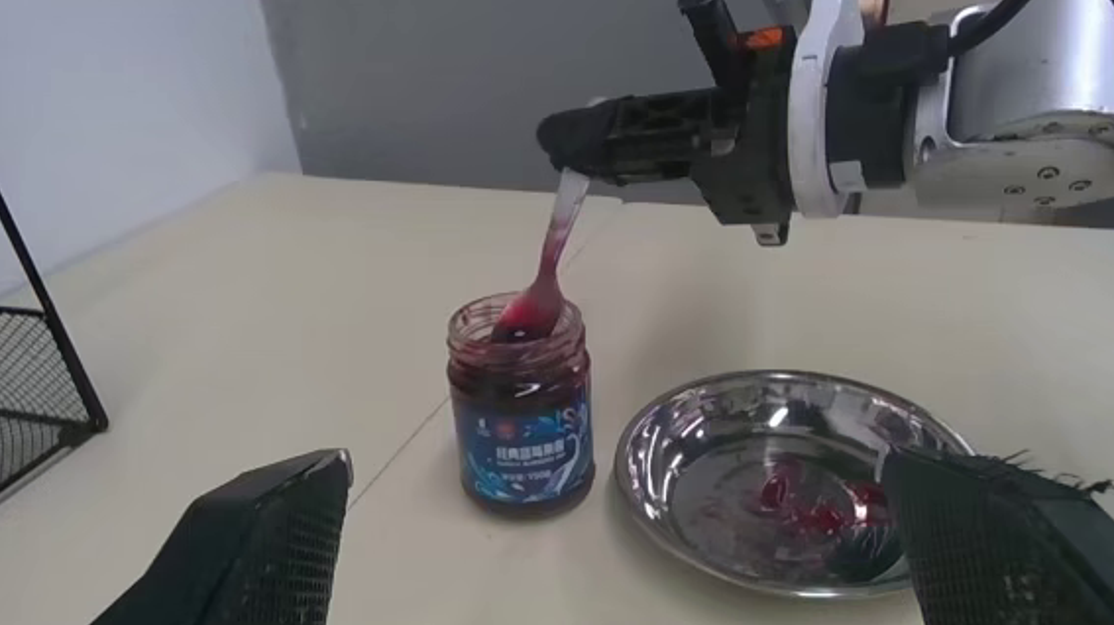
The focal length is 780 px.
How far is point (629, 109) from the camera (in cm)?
28.9
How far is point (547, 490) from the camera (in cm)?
32.2
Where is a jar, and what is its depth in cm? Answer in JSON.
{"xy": [517, 392], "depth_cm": 29.6}
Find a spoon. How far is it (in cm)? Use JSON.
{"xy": [529, 317], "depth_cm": 29.7}
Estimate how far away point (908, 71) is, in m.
0.233
